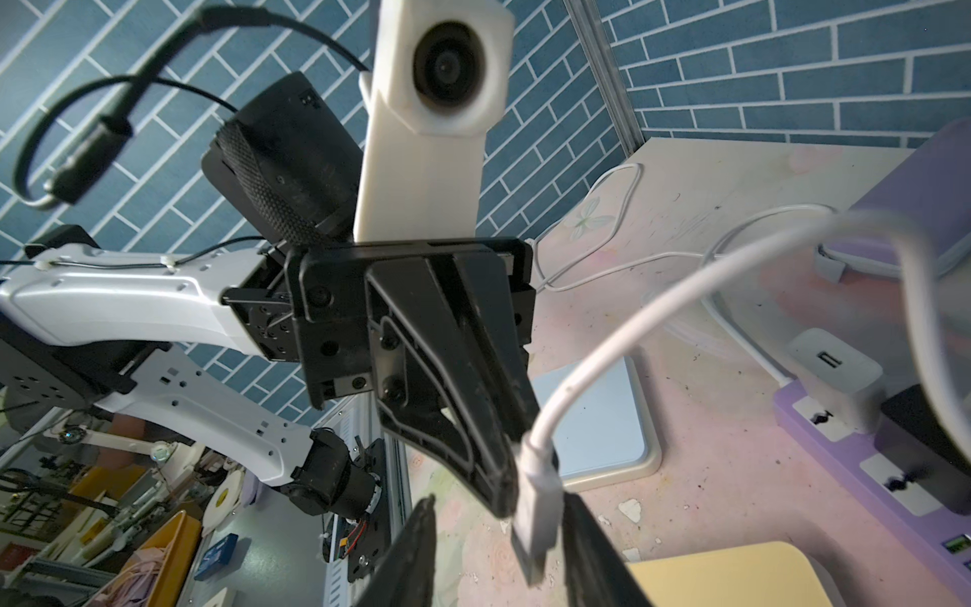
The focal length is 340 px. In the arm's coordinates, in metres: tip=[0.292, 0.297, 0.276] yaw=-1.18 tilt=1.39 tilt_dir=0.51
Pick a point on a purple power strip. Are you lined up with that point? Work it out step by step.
Purple power strip: at (868, 489)
Where the gripper would land if it went straight down: (492, 509)
Error right in the picture ≈ 0.136 m
Error up in the picture ≈ 0.063 m
Picture right, in the arm's axes = (cos(yaw), sin(yaw)) = (cos(-1.18), sin(-1.18)) = (0.381, -0.925)
Picture up, in the arm's axes = (-sin(yaw), cos(yaw)) = (0.925, 0.381)
Move = error right × picture right + error up × picture up = 0.136 × (0.381, -0.925) + 0.063 × (0.925, 0.381) = (0.110, -0.102) m
Target = tip + move = (0.292, 0.297) + (0.110, -0.102) = (0.402, 0.195) m
Distance to move = √(0.110² + (-0.102)²) = 0.150 m
Lined up (within 0.02 m)? 0.150 ≥ 0.02, so no
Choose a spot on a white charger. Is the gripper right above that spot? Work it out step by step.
White charger: at (841, 376)
Where the gripper would land if it went straight down: (492, 509)
Error right in the picture ≈ 0.146 m
Error up in the picture ≈ 0.101 m
Picture right, in the arm's axes = (cos(yaw), sin(yaw)) = (cos(-1.18), sin(-1.18)) = (0.381, -0.925)
Picture up, in the arm's axes = (-sin(yaw), cos(yaw)) = (0.925, 0.381)
Move = error right × picture right + error up × picture up = 0.146 × (0.381, -0.925) + 0.101 × (0.925, 0.381) = (0.149, -0.097) m
Target = tip + move = (0.292, 0.297) + (0.149, -0.097) = (0.441, 0.200) m
Distance to move = √(0.149² + (-0.097)²) = 0.178 m
Lined up (within 0.02 m)? 0.178 ≥ 0.02, so no
